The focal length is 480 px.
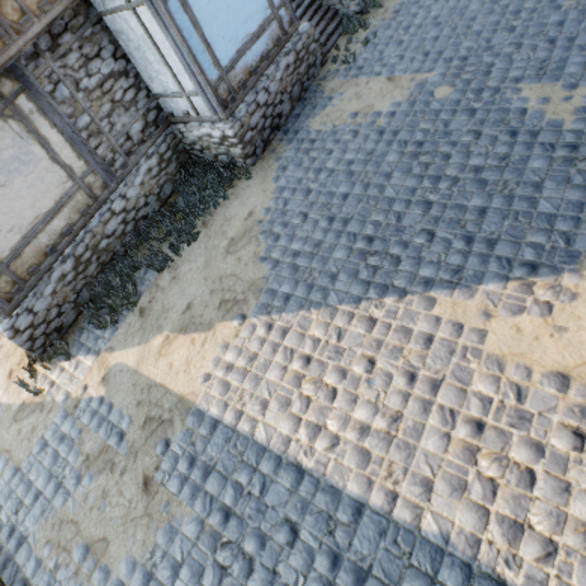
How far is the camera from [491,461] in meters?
5.13

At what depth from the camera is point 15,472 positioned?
7041mm

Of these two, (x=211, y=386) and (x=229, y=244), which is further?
(x=229, y=244)

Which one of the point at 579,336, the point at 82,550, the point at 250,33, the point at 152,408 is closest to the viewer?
the point at 579,336

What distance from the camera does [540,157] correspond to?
272 inches

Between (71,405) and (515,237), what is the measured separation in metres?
6.71

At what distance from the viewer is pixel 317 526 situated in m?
5.31

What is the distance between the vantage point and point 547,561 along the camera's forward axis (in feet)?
15.2

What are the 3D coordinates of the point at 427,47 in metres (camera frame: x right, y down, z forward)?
(2.54, -4.76, 9.27)

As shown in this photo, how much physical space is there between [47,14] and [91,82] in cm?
153

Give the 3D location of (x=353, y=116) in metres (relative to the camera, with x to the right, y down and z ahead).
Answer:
(1.09, -3.31, 8.90)

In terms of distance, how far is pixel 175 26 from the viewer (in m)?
7.13

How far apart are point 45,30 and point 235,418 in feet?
20.6

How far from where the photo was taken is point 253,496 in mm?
5686

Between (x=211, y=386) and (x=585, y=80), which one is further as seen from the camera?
(x=585, y=80)

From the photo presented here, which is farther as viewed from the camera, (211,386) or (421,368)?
(211,386)

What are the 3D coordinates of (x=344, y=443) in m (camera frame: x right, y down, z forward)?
(0.50, 1.60, 5.67)

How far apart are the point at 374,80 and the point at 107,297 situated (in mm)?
6555

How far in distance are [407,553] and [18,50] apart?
25.4 feet

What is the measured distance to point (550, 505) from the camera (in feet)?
15.8

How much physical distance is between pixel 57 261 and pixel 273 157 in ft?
14.6

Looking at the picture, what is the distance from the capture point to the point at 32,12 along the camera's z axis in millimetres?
6113

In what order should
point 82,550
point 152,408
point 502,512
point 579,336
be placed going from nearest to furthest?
point 502,512
point 579,336
point 82,550
point 152,408
